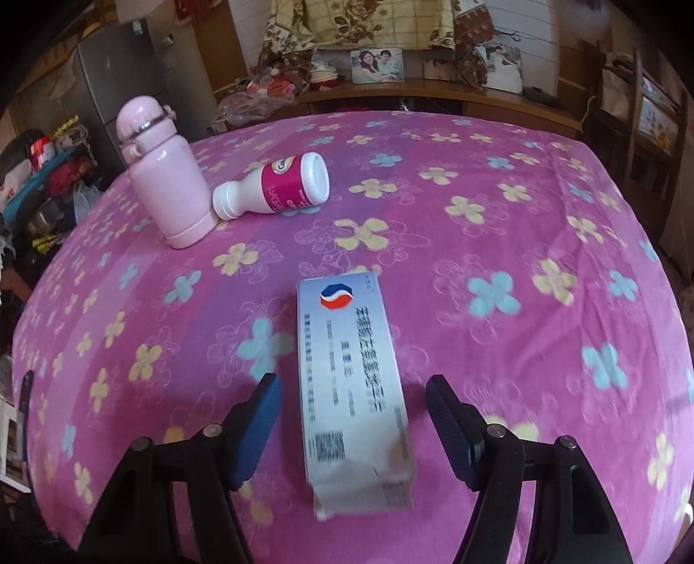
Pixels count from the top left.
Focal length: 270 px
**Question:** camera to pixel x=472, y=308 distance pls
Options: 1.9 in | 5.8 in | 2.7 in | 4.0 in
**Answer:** 5.8 in

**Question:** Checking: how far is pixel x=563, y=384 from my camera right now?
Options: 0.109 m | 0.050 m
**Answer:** 0.109 m

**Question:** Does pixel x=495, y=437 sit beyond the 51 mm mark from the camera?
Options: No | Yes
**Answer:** Yes

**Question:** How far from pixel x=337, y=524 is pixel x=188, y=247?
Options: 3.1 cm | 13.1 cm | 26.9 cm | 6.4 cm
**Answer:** 26.9 cm

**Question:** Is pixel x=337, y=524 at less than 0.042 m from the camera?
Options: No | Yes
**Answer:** No

